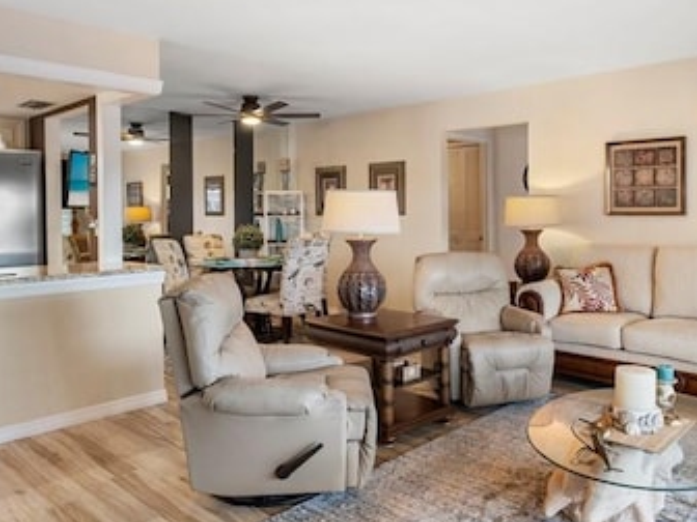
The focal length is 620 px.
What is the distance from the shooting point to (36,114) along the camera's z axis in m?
5.21

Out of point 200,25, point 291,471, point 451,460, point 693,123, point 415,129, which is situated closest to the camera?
point 291,471

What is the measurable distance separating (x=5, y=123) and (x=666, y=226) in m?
5.58

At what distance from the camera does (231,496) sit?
2.72 metres

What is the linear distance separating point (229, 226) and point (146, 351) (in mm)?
5302

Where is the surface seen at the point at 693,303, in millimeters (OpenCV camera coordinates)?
(2452, 293, 4266)

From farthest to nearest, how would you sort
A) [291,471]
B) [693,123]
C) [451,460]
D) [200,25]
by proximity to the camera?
[693,123], [200,25], [451,460], [291,471]

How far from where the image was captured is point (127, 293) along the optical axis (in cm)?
413

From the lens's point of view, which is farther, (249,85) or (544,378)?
(249,85)

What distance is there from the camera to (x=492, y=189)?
7580mm

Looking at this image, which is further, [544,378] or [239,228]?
[239,228]

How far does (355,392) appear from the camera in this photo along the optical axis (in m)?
2.87

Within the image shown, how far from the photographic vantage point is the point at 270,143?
8773 millimetres

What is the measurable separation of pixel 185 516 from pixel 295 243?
315cm

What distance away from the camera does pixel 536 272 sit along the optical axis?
522 centimetres

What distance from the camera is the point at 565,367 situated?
4.46m

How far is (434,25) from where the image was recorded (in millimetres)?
3745

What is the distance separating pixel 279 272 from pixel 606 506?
478 cm

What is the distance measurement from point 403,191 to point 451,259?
274 cm

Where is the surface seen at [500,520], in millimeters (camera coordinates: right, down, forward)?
(633, 1062, 2584)

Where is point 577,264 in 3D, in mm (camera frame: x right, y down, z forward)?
(1994, 16, 5246)

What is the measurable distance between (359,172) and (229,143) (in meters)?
2.62

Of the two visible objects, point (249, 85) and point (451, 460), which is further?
point (249, 85)
